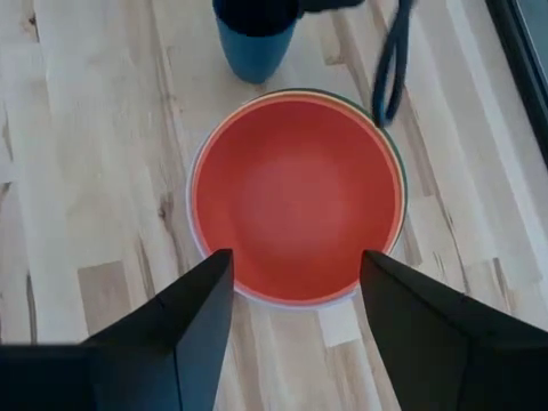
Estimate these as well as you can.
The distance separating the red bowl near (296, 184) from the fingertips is twenty centimetres.
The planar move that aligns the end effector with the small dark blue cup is two centimetres to the left and nine centimetres up.
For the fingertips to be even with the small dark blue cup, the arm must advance twenty-seven centimetres.
